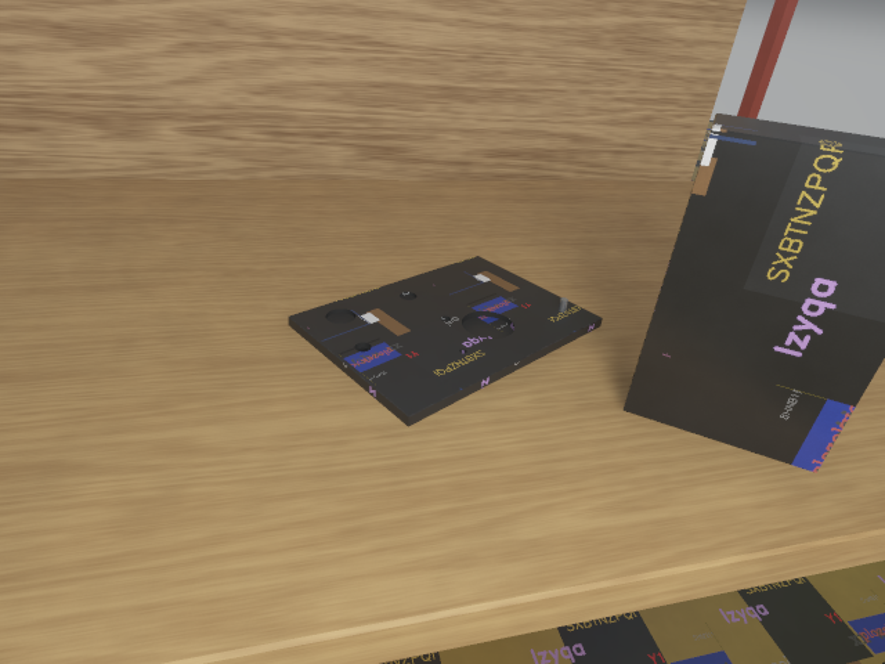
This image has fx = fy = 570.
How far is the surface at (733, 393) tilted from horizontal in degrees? 90 degrees
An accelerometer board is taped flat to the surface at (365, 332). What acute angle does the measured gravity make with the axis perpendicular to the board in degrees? 0 degrees
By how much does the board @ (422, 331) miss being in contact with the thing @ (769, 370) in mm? 52 mm
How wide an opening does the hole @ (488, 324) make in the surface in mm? 41 mm
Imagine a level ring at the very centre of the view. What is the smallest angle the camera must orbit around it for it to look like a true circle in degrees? 58 degrees
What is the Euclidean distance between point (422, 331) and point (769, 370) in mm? 224 mm
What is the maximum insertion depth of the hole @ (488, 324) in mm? 5 mm
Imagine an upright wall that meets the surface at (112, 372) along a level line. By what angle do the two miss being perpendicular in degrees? 0 degrees
